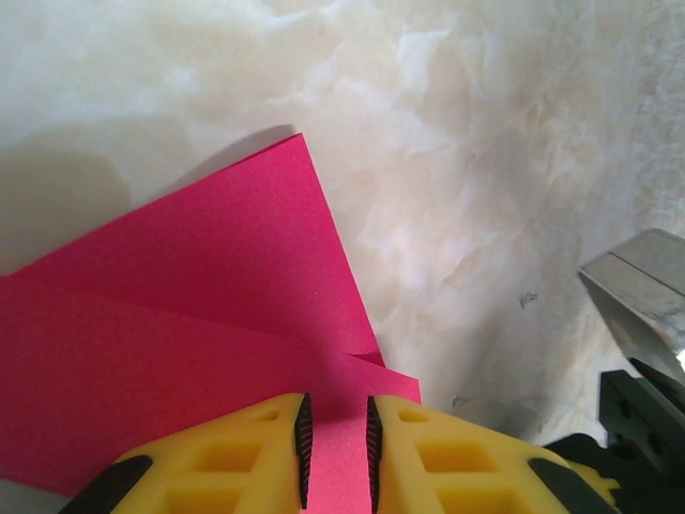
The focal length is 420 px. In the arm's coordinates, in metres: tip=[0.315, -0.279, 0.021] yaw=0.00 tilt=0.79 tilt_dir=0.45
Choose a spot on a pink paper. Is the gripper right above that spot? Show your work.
Pink paper: pixel (105, 375)
Going straight down, the gripper lands at: (328, 408)
Offset right in the image: about -0.045 m
Offset up in the image: about 0.020 m
Image right, in the arm's axes = (cos(yaw), sin(yaw)) = (cos(0.00), sin(0.00)) = (1.000, 0.000)
Image up, in the arm's axes = (-sin(yaw), cos(yaw)) = (0.000, 1.000)
Move = offset right * image right + offset up * image up = -0.045 * (1.000, 0.000) + 0.020 * (0.000, 1.000) = (-0.045, 0.020) m
Target = tip + move = (0.315, -0.279) + (-0.045, 0.020) = (0.270, -0.259) m
Distance to move = sqrt((-0.045)^2 + 0.020^2) = 0.049 m
Lined up (within 0.02 m)? 0.049 >= 0.02, so no
